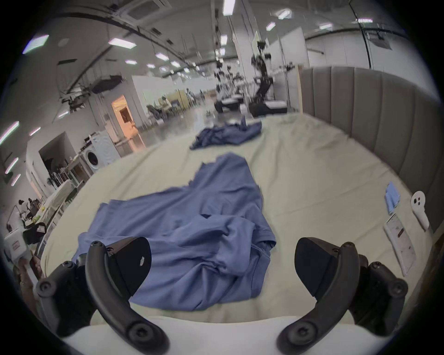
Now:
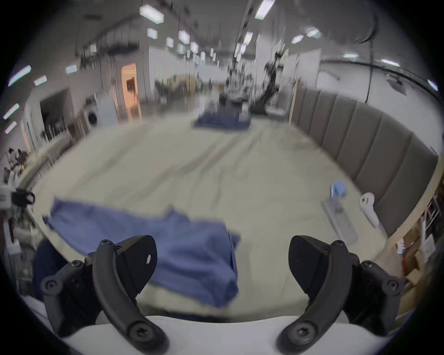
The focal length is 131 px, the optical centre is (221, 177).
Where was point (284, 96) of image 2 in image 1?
[279, 86]
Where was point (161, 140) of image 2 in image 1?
[155, 179]
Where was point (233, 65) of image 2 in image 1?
[218, 69]
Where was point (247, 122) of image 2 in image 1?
[257, 127]
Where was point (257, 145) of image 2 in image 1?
[282, 157]
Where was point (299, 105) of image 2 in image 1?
[308, 90]
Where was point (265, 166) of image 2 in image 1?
[308, 194]
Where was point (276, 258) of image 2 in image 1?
out of view
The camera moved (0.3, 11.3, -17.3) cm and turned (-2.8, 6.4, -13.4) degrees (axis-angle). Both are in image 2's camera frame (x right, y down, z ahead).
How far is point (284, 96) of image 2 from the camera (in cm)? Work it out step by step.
Same point in image 1: (279, 86)
Lens distortion: too large to triangulate
Estimated depth ~ 310.7 cm
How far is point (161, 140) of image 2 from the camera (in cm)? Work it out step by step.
Same point in image 1: (155, 179)
Lens distortion: too large to triangulate
Estimated depth ~ 63.0 cm
